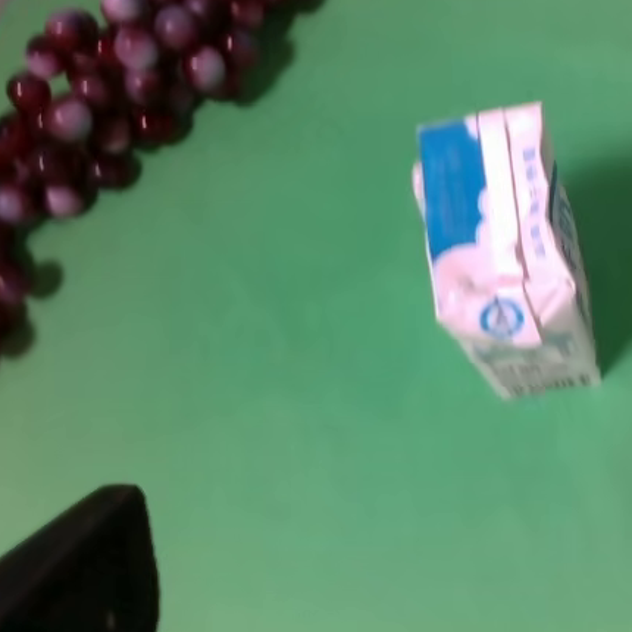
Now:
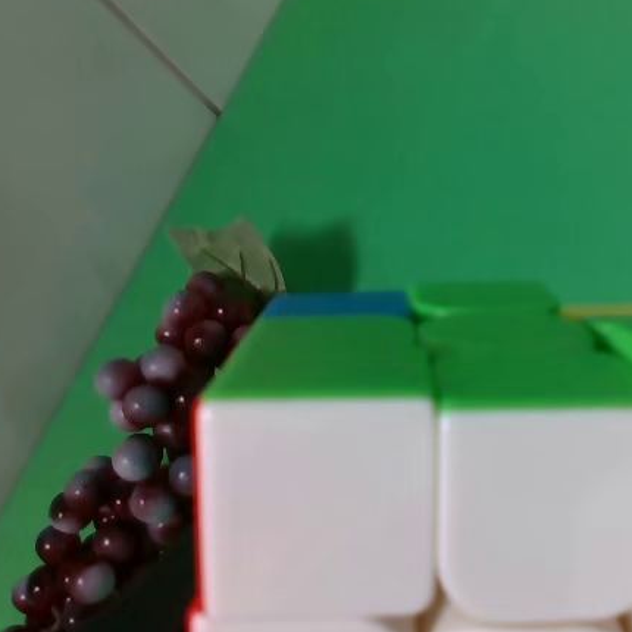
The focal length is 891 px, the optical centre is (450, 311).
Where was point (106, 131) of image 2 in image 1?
out of view
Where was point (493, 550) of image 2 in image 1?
out of view
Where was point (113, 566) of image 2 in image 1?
[91, 110]
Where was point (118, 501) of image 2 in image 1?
[98, 49]
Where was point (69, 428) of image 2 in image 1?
[27, 14]
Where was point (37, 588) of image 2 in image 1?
[4, 133]
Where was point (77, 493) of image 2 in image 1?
[57, 32]
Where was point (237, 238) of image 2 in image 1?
out of view
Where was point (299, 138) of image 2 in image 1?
out of view
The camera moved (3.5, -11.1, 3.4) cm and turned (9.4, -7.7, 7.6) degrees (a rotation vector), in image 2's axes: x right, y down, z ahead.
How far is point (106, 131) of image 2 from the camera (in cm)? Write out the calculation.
Match in image 1: out of view, so can't triangulate
Depth by eye ≈ 46.8 cm
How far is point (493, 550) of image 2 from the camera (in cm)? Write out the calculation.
Match in image 1: out of view, so can't triangulate
Depth by eye ≈ 7.6 cm
